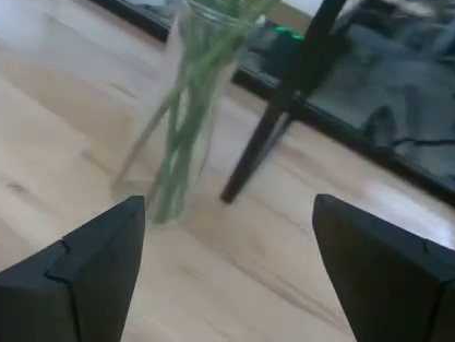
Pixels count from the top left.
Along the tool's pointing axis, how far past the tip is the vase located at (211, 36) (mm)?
76
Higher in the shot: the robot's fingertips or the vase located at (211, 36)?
the vase located at (211, 36)
